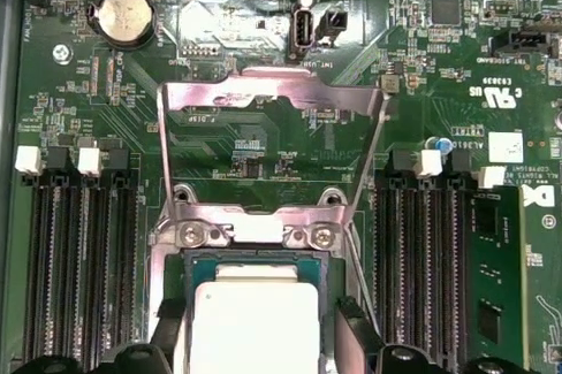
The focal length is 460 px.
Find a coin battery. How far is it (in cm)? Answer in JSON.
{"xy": [123, 18], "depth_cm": 16.7}
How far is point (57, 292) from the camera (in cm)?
16.1
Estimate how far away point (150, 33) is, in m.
0.170
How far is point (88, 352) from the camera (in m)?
0.160
